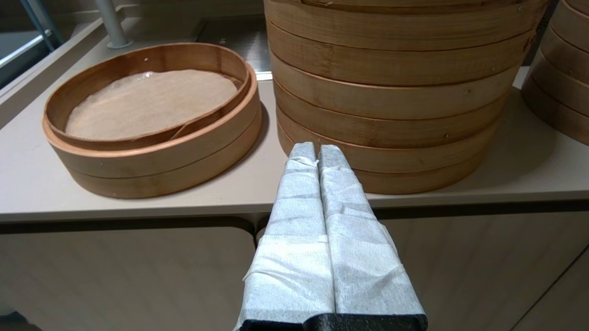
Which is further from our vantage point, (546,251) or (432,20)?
(546,251)

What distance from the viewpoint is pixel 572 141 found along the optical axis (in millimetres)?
411

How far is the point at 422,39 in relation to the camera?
0.837 ft

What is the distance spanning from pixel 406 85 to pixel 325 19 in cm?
8.7

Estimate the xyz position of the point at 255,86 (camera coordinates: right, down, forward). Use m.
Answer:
(-0.050, -0.102, 0.427)

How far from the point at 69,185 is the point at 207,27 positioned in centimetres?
54.7

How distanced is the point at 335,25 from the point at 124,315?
55.2cm

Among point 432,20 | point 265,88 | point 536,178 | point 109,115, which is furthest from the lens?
point 265,88

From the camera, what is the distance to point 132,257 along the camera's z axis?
0.424 metres

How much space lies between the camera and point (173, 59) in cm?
54.6

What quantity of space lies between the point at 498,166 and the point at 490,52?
0.170 meters

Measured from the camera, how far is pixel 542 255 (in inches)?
16.75

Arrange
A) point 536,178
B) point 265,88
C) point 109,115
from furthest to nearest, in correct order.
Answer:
point 265,88 > point 109,115 > point 536,178

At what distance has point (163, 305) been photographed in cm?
51.1

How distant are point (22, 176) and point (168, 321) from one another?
0.314 metres

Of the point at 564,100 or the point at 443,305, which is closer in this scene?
the point at 564,100

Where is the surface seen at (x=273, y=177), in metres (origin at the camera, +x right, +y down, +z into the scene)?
(-0.026, 0.015, 0.396)

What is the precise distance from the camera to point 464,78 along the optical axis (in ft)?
0.917

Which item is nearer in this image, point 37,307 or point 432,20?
point 432,20

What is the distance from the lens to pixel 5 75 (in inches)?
24.72

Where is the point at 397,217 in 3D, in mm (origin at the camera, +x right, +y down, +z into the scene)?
(117, 60, 382)

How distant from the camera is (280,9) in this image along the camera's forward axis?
0.293 metres

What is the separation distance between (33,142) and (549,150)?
695mm
